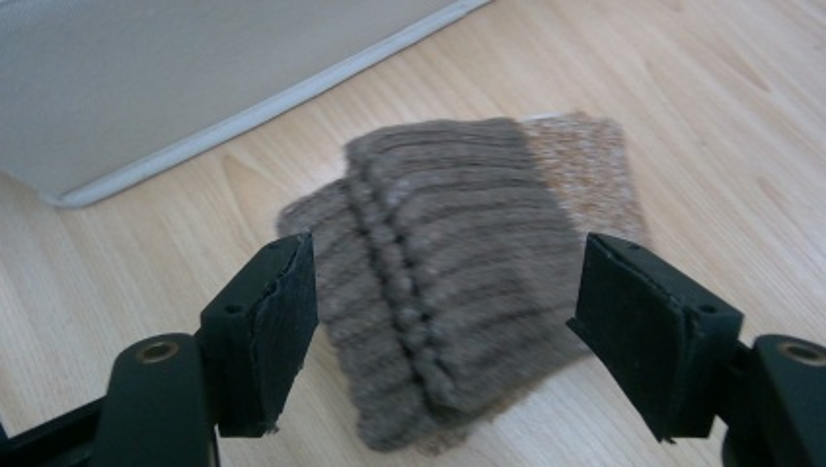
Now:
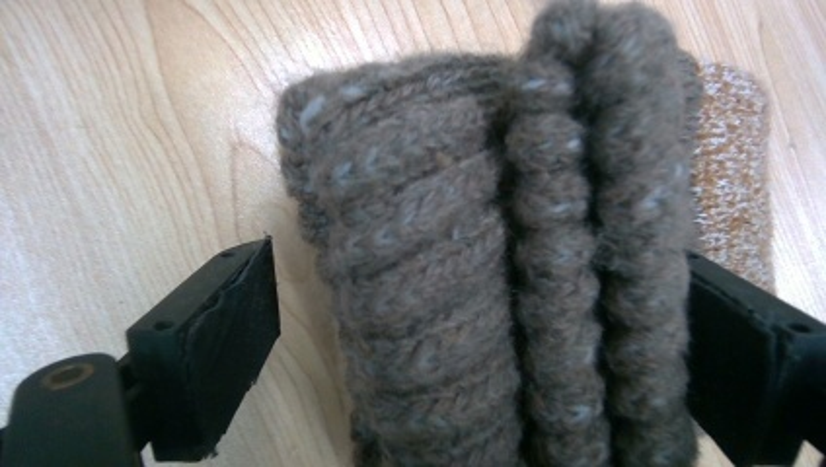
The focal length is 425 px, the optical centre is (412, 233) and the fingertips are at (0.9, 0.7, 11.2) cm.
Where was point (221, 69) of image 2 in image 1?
[274, 201]
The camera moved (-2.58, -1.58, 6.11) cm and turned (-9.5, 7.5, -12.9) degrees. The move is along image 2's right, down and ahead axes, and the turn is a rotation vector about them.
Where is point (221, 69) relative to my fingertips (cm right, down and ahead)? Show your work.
Match in image 1: (274, 201)
Lens distortion: small
Corrected for the turn = (274, 201) rotated by (9.5, -7.5, 12.9) degrees = (224, 86)
Shift in y = 86 - 69 = 17 px
Pixels from centre = 86 - 233 = -147 px
Depth = (focal length · move down - pixels from centre · move ahead) / shift = (425 · (-1.58) - (-147) · 6.11) / 17 = (-671.5 - (-898.17)) / 17 = 226.67 / 17 = 13.3 cm
Right of the camera = (x - centre x) · depth / focal length = (221 - 412) · 13.3 / 425 = -6.0 cm
Down from the camera = (y - centre y) · depth / focal length = (69 - 233) · 13.3 / 425 = -5.1 cm
Offset = (right, down, depth) - fingertips = (-6.0, -5.1, 13.3) - (0.9, 0.7, 11.2) = (-6.9, -5.8, 2.1) cm
Would the fingertips close on that exact spot? no
